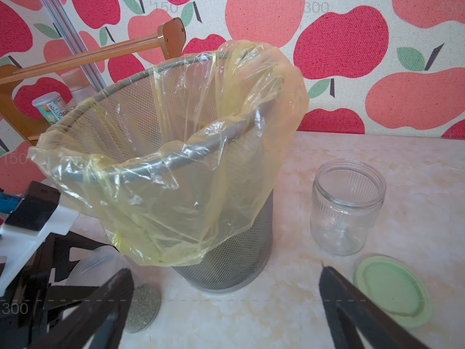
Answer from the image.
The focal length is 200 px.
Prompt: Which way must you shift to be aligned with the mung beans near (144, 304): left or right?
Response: Left

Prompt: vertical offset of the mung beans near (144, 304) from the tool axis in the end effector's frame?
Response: Down 203 mm

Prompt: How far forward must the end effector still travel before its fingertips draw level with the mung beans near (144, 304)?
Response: 107 mm

